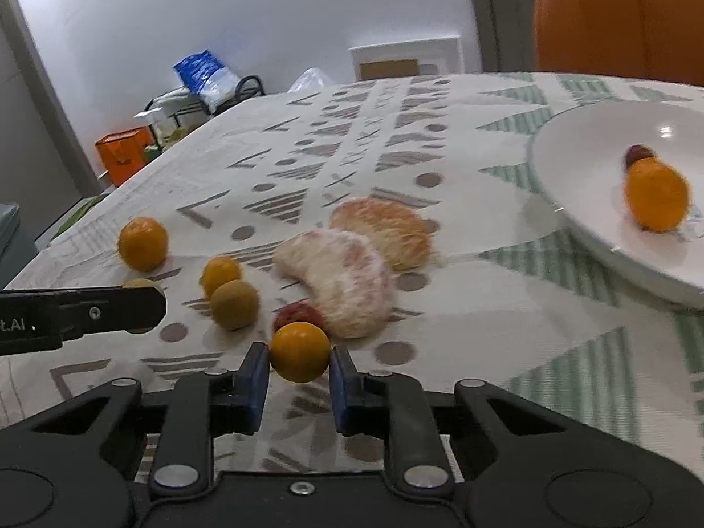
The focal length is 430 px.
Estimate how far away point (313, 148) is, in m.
0.39
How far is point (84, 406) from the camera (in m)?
0.08
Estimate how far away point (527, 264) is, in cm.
20.1
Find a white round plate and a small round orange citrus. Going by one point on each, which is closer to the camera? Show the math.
White round plate: at (576, 167), depth ~ 22.9 cm
Small round orange citrus: at (301, 347), depth ~ 13.3 cm
Depths: 13.3 < 22.9
Closer: small round orange citrus
